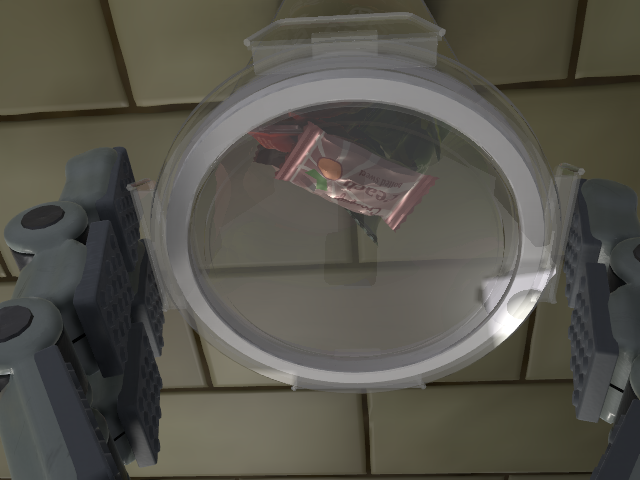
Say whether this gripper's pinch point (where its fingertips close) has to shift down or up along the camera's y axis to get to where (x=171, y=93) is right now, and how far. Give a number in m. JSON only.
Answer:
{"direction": "up", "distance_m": 0.064}

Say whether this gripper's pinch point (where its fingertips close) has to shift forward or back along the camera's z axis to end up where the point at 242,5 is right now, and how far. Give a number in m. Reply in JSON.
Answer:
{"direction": "forward", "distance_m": 0.109}

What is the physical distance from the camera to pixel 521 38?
0.258 meters

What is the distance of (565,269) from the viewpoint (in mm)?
136

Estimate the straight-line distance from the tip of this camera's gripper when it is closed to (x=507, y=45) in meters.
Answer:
0.158

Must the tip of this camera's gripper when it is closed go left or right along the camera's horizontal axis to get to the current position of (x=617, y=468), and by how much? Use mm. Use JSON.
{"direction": "right", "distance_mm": 31}

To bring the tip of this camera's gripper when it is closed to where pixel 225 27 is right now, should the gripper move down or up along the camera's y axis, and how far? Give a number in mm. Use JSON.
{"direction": "up", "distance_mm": 88}

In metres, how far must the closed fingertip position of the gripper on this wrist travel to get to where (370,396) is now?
0.273

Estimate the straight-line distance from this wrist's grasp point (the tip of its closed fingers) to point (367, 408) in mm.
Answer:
284

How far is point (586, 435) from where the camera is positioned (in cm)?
40.9

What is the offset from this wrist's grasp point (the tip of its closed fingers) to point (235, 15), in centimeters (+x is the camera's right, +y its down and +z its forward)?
(-4.4, -9.2, 11.2)

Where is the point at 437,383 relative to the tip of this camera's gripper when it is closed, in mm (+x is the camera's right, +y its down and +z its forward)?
(67, 95, 241)

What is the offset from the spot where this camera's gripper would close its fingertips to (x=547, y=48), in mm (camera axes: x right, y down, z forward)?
(90, -79, 114)

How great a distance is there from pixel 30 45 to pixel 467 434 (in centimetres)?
35.0

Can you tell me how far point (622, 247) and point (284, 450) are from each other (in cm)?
36.1

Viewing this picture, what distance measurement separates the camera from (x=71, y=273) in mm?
99

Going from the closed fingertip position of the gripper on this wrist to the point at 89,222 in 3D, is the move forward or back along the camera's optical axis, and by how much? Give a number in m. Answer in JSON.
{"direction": "back", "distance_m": 0.025}

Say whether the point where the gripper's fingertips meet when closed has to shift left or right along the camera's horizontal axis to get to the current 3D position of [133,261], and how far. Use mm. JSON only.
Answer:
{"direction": "left", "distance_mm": 48}

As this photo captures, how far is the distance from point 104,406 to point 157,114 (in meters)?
0.200

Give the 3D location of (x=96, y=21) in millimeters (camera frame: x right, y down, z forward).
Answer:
(-97, -95, 261)
